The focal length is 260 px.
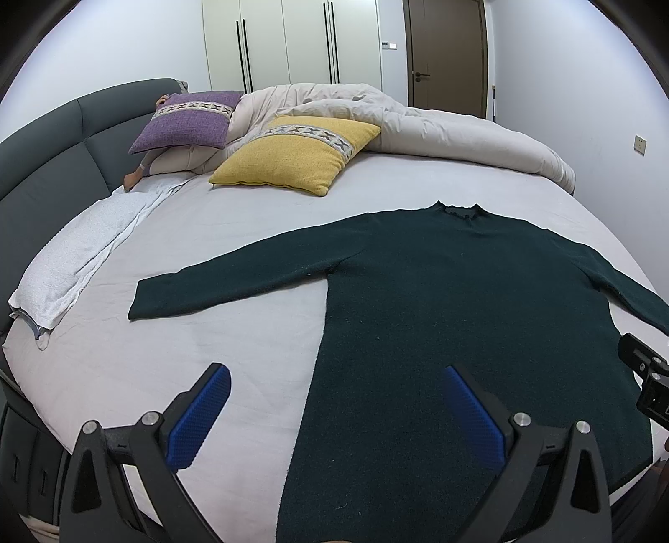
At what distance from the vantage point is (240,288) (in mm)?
354

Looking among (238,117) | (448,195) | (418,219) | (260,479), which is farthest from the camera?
(238,117)

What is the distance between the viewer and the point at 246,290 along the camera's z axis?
0.352m

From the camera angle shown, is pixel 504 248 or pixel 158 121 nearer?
pixel 504 248

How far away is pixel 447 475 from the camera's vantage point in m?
0.157

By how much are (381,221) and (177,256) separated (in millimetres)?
419

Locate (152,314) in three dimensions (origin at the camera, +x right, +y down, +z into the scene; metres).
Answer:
(-0.290, 0.045, 0.327)

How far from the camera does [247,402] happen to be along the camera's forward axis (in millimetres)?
234

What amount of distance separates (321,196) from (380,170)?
0.799 ft

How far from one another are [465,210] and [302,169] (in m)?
0.408

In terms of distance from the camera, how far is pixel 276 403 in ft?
0.768

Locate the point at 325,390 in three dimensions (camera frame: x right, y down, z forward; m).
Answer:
(-0.010, 0.103, 0.235)

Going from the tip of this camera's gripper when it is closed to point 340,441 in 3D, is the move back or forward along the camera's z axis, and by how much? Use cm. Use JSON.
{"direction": "forward", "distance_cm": 6.4}

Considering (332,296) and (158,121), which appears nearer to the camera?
(332,296)

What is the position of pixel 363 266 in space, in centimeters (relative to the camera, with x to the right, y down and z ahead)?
(4.0, -2.8, 36.7)

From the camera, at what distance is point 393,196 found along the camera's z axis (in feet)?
1.849

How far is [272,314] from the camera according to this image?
32.3cm

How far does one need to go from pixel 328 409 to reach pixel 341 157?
2.126ft

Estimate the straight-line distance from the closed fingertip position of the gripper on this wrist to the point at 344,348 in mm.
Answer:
144

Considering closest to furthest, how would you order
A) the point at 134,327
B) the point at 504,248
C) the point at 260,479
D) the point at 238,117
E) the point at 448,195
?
the point at 260,479
the point at 134,327
the point at 504,248
the point at 448,195
the point at 238,117

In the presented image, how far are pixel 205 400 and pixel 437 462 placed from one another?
194 millimetres

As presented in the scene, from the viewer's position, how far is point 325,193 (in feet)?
1.939

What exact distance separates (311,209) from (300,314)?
300 millimetres

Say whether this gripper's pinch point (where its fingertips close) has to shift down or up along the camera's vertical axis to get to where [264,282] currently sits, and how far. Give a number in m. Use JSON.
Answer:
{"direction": "up", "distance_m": 0.039}

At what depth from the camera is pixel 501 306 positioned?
0.289m

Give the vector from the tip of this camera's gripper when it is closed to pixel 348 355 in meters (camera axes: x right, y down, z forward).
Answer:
(0.014, 0.039, 0.134)

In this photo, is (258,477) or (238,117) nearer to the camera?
(258,477)
